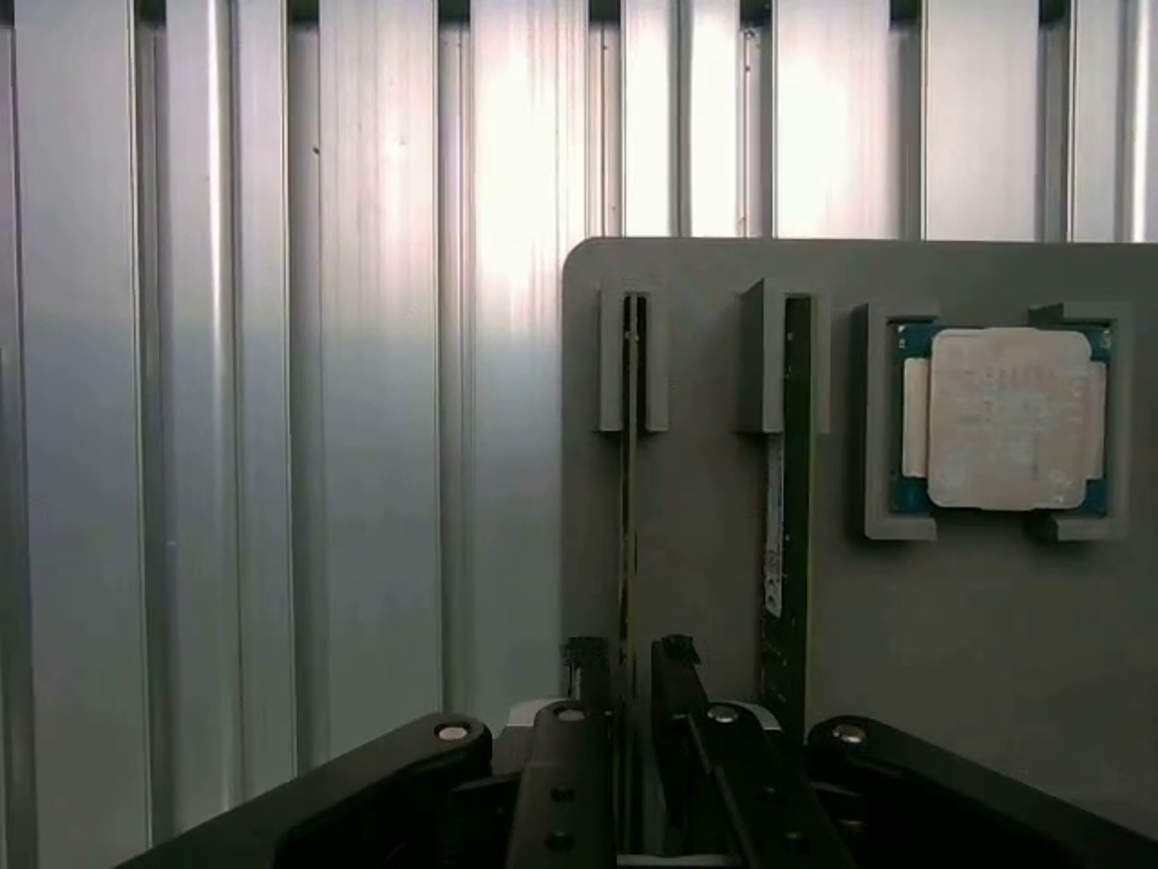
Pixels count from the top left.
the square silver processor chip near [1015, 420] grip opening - 0.042 m
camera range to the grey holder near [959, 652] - 0.182 m
